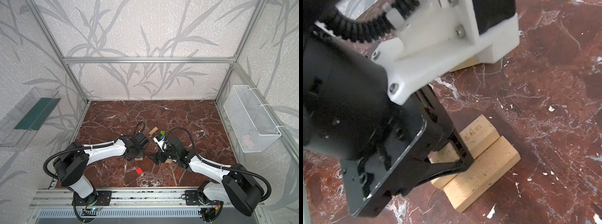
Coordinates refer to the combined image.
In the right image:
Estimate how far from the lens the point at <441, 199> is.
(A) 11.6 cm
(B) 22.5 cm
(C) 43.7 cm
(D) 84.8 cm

B

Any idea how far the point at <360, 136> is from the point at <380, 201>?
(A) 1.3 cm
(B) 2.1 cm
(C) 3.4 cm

C

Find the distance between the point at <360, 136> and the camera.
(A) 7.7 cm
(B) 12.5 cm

B

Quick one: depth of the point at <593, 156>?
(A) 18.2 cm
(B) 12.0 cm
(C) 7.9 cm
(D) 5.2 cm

A

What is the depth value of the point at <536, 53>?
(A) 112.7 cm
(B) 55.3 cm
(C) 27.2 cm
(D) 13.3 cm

C

